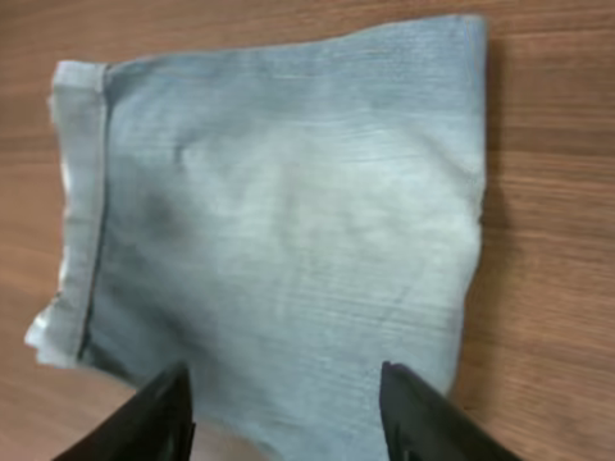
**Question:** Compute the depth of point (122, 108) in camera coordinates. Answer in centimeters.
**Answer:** 25.8 cm.

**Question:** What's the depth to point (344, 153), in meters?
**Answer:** 0.226 m.

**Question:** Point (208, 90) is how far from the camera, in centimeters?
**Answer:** 25.0 cm.

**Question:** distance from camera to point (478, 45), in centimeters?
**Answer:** 20.7 cm.

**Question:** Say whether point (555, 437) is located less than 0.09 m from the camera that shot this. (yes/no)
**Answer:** No.

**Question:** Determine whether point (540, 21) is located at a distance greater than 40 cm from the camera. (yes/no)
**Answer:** No.

